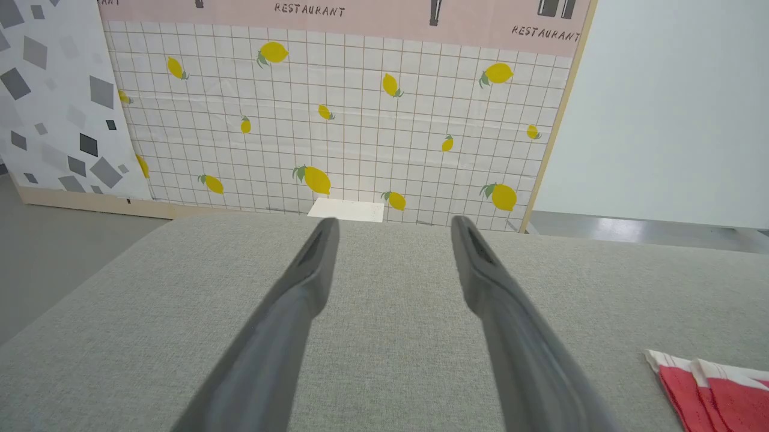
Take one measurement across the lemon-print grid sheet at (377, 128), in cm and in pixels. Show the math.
Actual size ≈ 124.4 cm
Edge pixels: (123, 108), (546, 142)
Size in the image = √((546 - 123)² + (142 - 108)²) = 424 px
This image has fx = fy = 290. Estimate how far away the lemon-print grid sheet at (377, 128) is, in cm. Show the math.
Depth = focal length × actual size / size in the image = 290 × 124.4 / 424 = 85.1 cm
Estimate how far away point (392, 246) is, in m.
0.372
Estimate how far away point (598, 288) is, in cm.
31.8
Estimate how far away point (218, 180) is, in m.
0.948
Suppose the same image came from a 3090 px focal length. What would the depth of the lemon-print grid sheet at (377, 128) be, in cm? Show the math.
Depth = focal length × actual size / size in the image = 3090 × 124.4 / 424 = 906.6 cm
